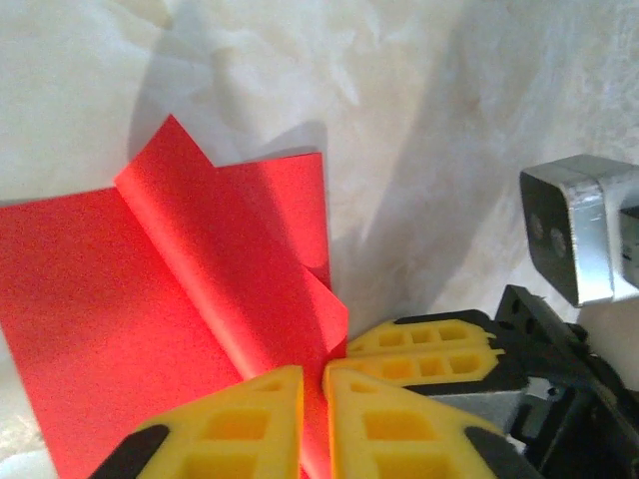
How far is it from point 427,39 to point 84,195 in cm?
14.4

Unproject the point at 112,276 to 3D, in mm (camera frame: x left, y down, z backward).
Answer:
(53, 9, -103)

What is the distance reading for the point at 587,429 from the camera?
12.6 centimetres

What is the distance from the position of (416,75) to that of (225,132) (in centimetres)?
9.2

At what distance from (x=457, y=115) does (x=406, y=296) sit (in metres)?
0.090

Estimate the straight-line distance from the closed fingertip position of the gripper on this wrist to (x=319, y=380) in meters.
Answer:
0.053

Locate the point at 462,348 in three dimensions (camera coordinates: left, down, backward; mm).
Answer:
(-55, 39, -144)

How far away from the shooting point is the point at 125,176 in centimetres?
9.8

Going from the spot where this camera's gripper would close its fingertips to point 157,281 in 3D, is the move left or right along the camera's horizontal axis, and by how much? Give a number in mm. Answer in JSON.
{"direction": "left", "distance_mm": 45}

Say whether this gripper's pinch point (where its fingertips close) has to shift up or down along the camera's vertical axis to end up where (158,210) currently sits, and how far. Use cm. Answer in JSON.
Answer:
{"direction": "up", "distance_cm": 4.3}

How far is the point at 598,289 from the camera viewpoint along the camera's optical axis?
0.117 meters

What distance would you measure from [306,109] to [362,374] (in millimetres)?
88

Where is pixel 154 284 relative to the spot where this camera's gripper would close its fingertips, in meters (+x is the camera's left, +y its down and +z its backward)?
(0.045, -0.022, -0.016)

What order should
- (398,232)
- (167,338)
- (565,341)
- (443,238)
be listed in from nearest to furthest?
(167,338) < (565,341) < (398,232) < (443,238)

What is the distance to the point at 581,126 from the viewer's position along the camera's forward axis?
28.7 centimetres

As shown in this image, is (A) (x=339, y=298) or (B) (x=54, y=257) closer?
(B) (x=54, y=257)

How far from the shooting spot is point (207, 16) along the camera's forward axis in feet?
0.346

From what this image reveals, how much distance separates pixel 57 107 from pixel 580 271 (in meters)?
0.148

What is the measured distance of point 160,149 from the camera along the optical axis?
0.100 m

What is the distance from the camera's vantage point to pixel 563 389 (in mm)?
123

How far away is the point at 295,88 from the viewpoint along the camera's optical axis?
127 millimetres

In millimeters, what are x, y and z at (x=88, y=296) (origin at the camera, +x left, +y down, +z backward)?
(58, 14, -100)

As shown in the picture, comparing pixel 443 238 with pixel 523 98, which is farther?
pixel 523 98

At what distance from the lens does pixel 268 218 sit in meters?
0.128

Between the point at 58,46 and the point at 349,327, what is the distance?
134mm

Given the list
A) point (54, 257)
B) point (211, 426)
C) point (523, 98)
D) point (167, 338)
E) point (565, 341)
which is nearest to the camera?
point (211, 426)
